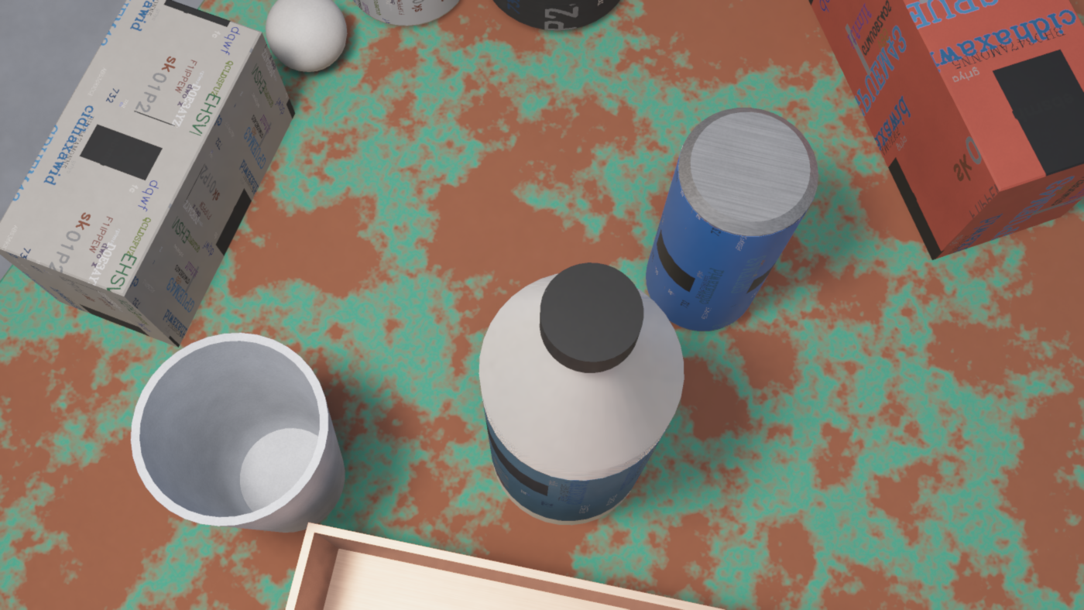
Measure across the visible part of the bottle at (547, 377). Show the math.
Real span ≈ 6.8 cm
Endpoints: (483, 340), (659, 441)
Span in pixels = √((659 - 483)² + (441 - 340)²) = 203 px
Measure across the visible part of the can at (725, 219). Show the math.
Real span ≈ 5.2 cm
Endpoints: (670, 186), (781, 252)
Span in pixels = √((781 - 670)² + (252 - 186)²) = 129 px
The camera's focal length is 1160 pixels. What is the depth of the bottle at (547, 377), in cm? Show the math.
Distance = focal length · real span / span in pixels = 1160 · 6.8 / 203 = 38.9 cm
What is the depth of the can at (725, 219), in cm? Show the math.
Distance = focal length · real span / span in pixels = 1160 · 5.2 / 129 = 46.8 cm
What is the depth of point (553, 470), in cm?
39.2
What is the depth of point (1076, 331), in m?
0.556
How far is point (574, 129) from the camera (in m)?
0.586
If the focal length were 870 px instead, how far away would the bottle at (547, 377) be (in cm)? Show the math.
Distance = focal length · real span / span in pixels = 870 · 6.8 / 203 = 29.1 cm
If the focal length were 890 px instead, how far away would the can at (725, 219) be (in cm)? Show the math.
Distance = focal length · real span / span in pixels = 890 · 5.2 / 129 = 35.9 cm
